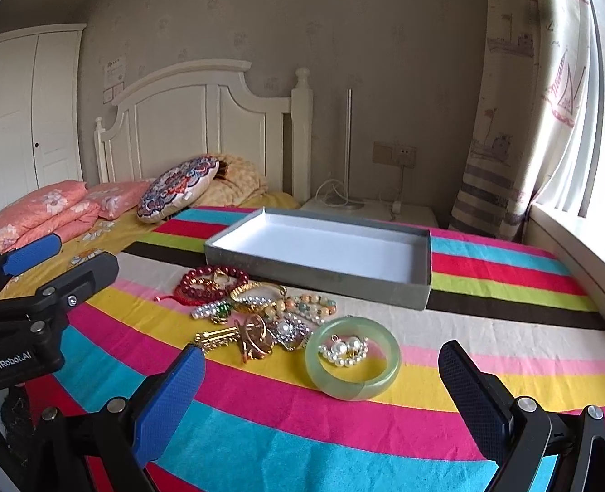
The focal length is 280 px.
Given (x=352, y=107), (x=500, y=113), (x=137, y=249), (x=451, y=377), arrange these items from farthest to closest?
1. (x=352, y=107)
2. (x=500, y=113)
3. (x=137, y=249)
4. (x=451, y=377)

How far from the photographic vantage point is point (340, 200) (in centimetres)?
109.2

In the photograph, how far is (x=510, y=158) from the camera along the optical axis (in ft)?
2.020

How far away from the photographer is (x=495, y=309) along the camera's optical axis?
268 mm

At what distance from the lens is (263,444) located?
6.04 inches

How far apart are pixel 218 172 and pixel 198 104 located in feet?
1.375

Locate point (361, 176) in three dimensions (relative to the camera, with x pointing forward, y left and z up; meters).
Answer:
(1.128, -0.242, 0.294)

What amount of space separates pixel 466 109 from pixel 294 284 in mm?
1035

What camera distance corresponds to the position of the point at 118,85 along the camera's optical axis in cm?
131.9

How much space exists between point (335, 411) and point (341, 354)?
56 mm

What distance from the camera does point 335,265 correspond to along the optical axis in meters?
0.365

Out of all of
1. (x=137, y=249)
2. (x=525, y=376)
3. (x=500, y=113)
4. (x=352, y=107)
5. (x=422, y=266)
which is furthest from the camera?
(x=352, y=107)

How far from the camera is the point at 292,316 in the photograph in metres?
0.257

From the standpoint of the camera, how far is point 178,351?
23.2 centimetres

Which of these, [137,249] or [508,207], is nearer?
[137,249]

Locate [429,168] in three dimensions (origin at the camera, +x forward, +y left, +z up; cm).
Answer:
(102.3, -51.0, 32.6)

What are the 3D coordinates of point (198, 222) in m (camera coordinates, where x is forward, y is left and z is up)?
(0.533, 0.209, 0.048)

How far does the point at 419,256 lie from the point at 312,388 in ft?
0.862

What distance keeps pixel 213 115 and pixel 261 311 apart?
3.956 ft

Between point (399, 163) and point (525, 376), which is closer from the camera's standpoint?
point (525, 376)

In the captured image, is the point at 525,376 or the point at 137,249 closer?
the point at 525,376

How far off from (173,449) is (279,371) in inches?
4.28

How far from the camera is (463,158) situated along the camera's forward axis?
0.958 meters
